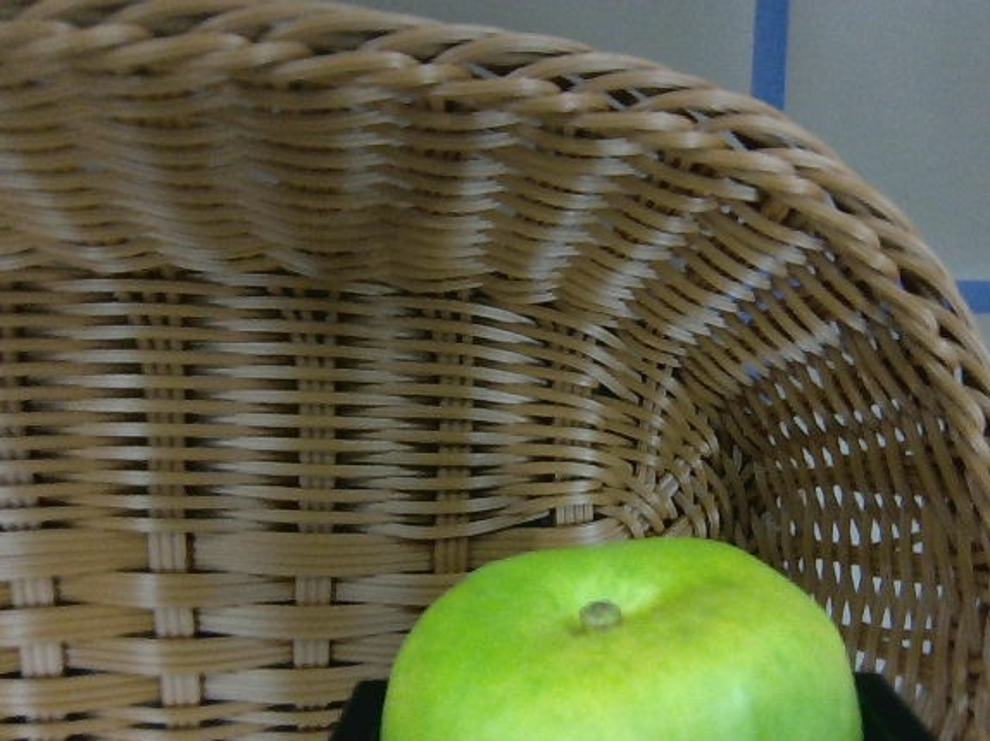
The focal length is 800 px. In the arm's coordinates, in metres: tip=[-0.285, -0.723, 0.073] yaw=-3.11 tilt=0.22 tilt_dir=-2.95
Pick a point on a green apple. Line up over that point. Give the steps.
Green apple: at (639, 681)
Where the gripper would land: (550, 607)
Gap right in the picture ≈ -0.007 m (measured parallel to the ground, though from here the point appears right of the landing spot)
Gap up in the picture ≈ 0.020 m (measured parallel to the ground, though from here the point appears below the landing spot)
Picture right, in the arm's axes = (cos(yaw), sin(yaw)) = (cos(-3.11), sin(-3.11)) = (-1.000, -0.032)
Picture up, in the arm's axes = (-sin(yaw), cos(yaw)) = (0.032, -1.000)
Move = gap right × picture right + gap up × picture up = -0.007 × (-1.000, -0.032) + 0.020 × (0.032, -1.000) = (0.008, -0.020) m
Target = tip + move = (-0.285, -0.723) + (0.008, -0.020) = (-0.277, -0.743) m
Distance to move = √(0.008² + (-0.020)²) = 0.022 m
Lined up before moving (within 0.02 m)? 0.022 ≥ 0.02, so no
